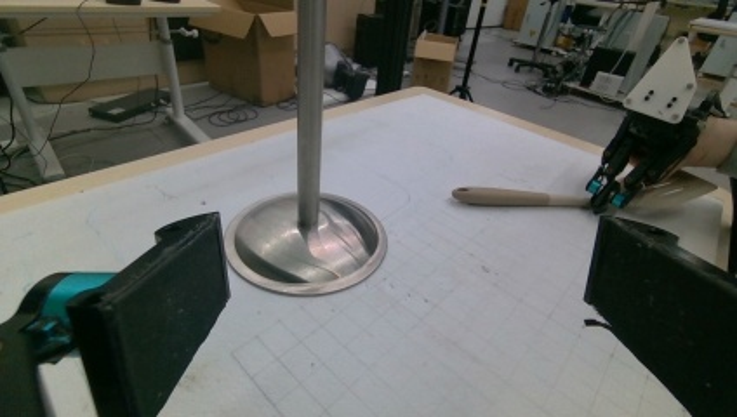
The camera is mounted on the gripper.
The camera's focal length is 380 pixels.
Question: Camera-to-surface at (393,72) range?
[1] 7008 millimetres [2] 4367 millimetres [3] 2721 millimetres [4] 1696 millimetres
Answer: 4

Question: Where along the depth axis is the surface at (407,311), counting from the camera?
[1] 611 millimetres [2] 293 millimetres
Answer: 2

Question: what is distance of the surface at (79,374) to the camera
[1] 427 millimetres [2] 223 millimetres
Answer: 2

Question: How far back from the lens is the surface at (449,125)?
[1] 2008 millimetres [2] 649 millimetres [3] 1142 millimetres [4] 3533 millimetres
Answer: 2

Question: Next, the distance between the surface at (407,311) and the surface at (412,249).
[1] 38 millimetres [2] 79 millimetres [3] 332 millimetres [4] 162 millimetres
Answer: 2

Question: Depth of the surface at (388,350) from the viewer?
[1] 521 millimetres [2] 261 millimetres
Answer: 2

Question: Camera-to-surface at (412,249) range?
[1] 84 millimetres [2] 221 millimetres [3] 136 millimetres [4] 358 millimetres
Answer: 4

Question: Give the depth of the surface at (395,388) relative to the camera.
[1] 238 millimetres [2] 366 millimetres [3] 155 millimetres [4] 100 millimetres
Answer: 1

